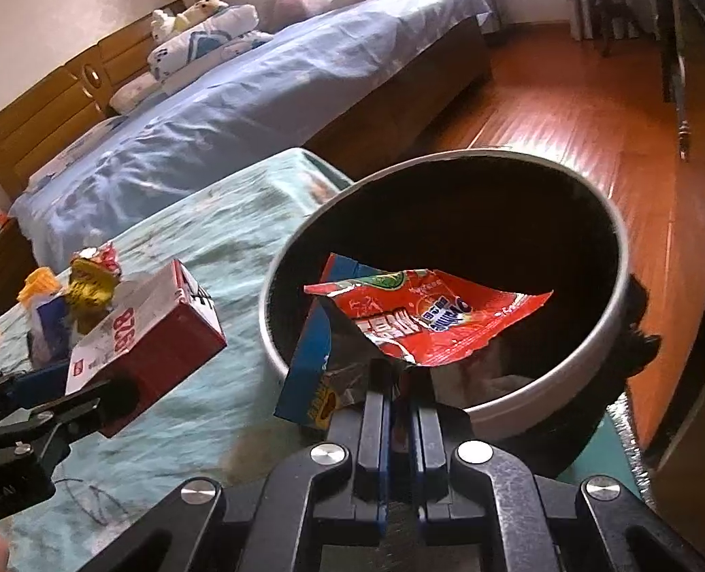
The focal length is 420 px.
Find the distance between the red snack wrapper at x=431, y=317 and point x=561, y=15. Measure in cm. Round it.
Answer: 260 cm
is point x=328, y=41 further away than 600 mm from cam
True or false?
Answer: true
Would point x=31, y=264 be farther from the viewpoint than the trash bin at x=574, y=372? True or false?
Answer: true
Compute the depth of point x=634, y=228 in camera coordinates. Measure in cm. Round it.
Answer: 79 cm
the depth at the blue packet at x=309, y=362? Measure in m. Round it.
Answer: 0.14 m
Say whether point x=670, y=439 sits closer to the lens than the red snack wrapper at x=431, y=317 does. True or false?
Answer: false
